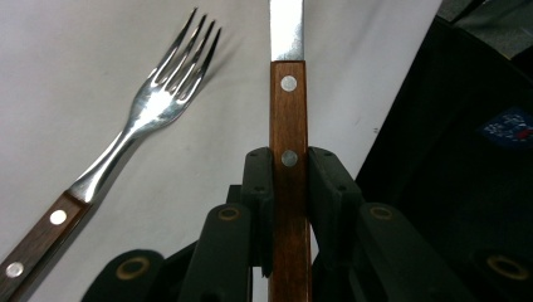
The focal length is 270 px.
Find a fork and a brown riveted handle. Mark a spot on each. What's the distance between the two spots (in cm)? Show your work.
Fork: pixel (164, 97), depth ~ 14.1 cm
Brown riveted handle: pixel (35, 249), depth ~ 12.1 cm
Difference across the image ~ 8.8 cm
Depth difference = 14.1 - 12.1 = 2.0 cm
Straight-line distance = sqrt(difference across the image**2 + depth difference**2) = sqrt(8.8**2 + 2.0**2) = 9.0 cm
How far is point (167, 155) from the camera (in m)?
0.140
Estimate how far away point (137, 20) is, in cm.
14.3
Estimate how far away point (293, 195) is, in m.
0.087
